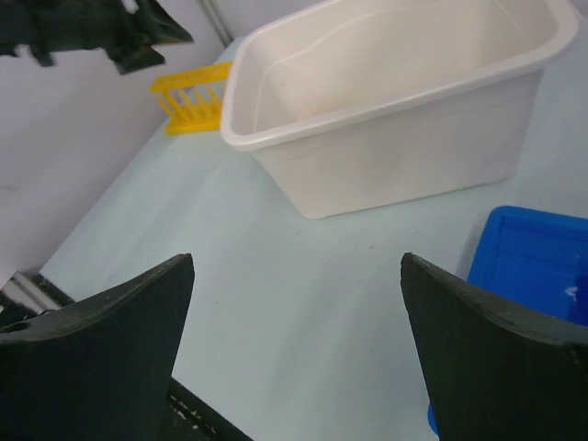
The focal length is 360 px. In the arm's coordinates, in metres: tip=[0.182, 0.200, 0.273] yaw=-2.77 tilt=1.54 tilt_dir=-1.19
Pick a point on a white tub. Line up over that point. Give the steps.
White tub: at (368, 103)
Going straight down, the gripper lands at: (403, 393)
Offset right in the picture ≈ 0.036 m, ignoring height (the point only appears left of the landing spot because of the viewpoint)
Offset up in the picture ≈ 0.200 m
Picture right, in the arm's axes = (cos(yaw), sin(yaw)) = (cos(-2.77), sin(-2.77)) = (-0.932, -0.363)
Picture up, in the arm's axes = (-sin(yaw), cos(yaw)) = (0.363, -0.932)
Move = offset right · picture right + offset up · picture up = 0.036 · (-0.932, -0.363) + 0.200 · (0.363, -0.932) = (0.039, -0.199) m
New position = tip + move = (0.182, 0.200) + (0.039, -0.199) = (0.221, 0.001) m
Distance to move = √(0.039² + (-0.199)²) = 0.203 m
Lined up to begin with (within 0.02 m)? 0.203 ≥ 0.02, so no
